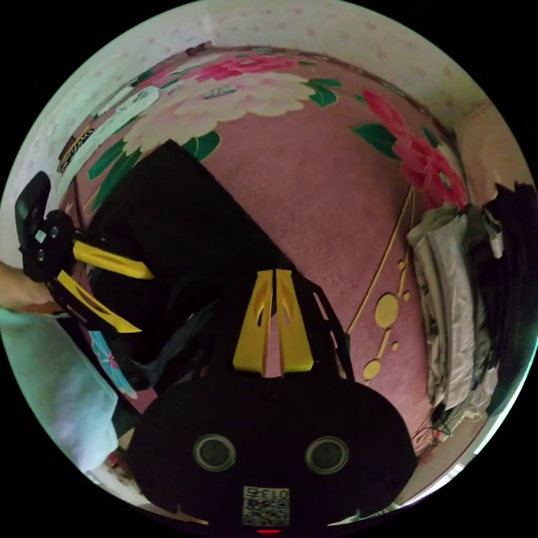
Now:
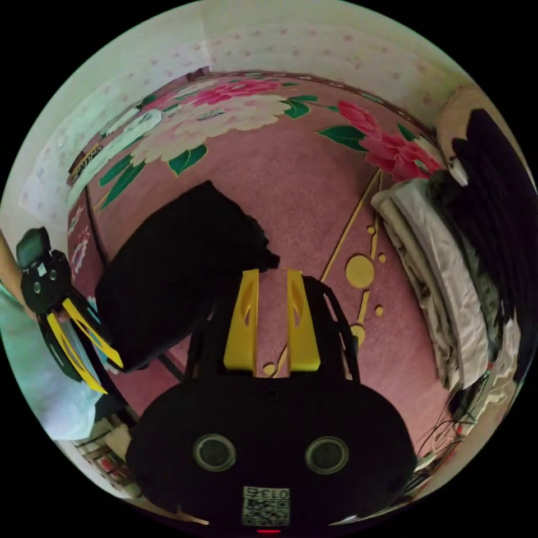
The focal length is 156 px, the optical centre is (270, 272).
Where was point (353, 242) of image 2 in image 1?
[385, 280]
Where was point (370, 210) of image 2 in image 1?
[403, 242]
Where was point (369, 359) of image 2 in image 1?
[379, 385]
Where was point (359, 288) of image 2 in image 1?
[383, 327]
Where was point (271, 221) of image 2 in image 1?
[307, 253]
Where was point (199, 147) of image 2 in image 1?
[210, 135]
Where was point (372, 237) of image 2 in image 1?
[401, 273]
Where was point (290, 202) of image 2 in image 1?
[328, 227]
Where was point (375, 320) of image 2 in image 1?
[390, 355]
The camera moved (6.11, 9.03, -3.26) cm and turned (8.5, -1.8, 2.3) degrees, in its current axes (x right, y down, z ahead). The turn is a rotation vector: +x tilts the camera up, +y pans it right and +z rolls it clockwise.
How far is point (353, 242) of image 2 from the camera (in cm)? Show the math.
In image 1: (385, 280)
Lens distortion: too large to triangulate
Depth: about 24.9 cm
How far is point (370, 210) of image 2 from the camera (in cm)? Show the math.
In image 1: (403, 242)
Lens distortion: too large to triangulate
Depth: about 26.8 cm
